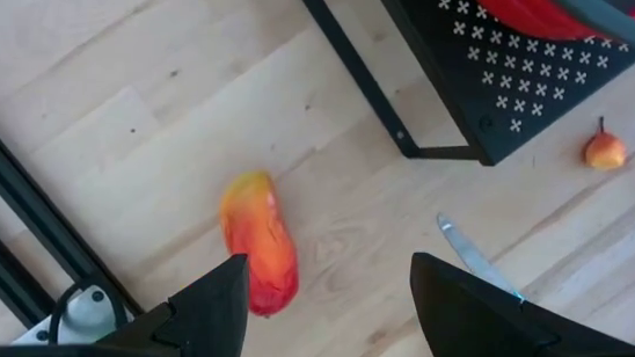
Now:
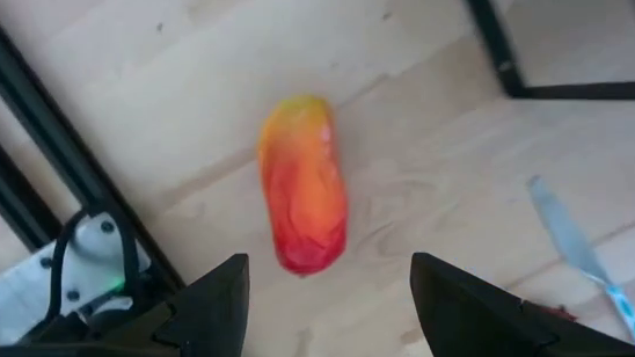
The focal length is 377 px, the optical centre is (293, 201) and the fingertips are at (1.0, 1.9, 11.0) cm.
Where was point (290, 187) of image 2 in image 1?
[248, 244]
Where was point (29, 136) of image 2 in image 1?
[25, 226]
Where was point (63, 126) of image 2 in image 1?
[55, 216]
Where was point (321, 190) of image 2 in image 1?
[273, 243]
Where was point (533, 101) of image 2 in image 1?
[424, 160]
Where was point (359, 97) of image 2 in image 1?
[294, 169]
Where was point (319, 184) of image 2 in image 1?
[271, 239]
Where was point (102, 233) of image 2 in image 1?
[93, 302]
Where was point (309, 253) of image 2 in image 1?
[269, 295]
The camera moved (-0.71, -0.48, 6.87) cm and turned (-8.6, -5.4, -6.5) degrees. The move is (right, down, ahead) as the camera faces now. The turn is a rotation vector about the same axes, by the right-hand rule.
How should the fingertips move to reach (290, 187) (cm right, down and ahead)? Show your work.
Same point in image 1: (248, 244)
Lens distortion: small
With the camera's turn undone = (248, 244) rotated by (8.6, 5.4, 6.5) degrees = (283, 184)
Shift in x = 283 - 290 = -7 px, too small to triangulate
Depth ~ 23.2 cm
Right of the camera = (x - centre x) * depth / focal length = (290 - 293) * 23.2 / 377 = -0.2 cm
Down from the camera = (y - centre y) * depth / focal length = (187 - 201) * 23.2 / 377 = -0.9 cm
Offset = (right, down, depth) - fingertips = (-0.2, -0.9, 23.2) - (1.0, 1.9, 11.0) = (-1.2, -2.8, 12.2) cm
Is that point where the fingertips would close? no
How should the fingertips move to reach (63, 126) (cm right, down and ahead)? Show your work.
Same point in image 1: (55, 216)
Lens distortion: small
With the camera's turn undone = (55, 216) rotated by (8.6, 5.4, 6.5) degrees = (103, 136)
Shift in x = 103 - 63 = 40 px
Pixels from centre = 103 - 293 = -190 px
Depth = (focal length * move right - pixels from centre * move ahead) / shift = (377 * (-0.71) - (-190) * 6.87) / 40 = (-267.67 - (-1305.3)) / 40 = 1037.63 / 40 = 25.9 cm
Right of the camera ~ -16.0 cm
Down from the camera ~ -5.2 cm
Offset = (right, down, depth) - fingertips = (-16.0, -5.2, 25.9) - (1.0, 1.9, 11.0) = (-17.0, -7.1, 14.9) cm
Is that point where the fingertips would close? no
